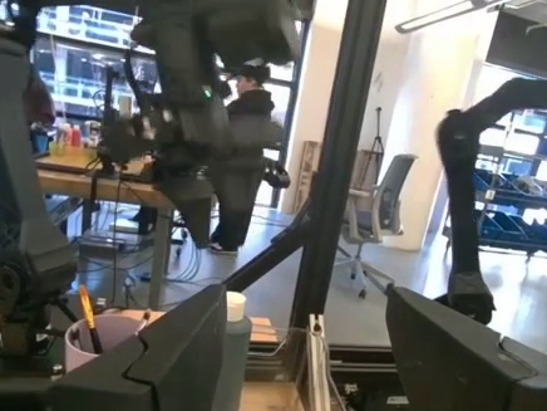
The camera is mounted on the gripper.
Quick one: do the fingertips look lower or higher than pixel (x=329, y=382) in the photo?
higher
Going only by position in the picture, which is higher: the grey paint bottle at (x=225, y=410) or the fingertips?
the fingertips
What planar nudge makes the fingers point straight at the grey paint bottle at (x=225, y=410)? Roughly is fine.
left 64 millimetres / down 278 millimetres
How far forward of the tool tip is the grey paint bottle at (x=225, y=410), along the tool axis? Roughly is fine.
250 millimetres
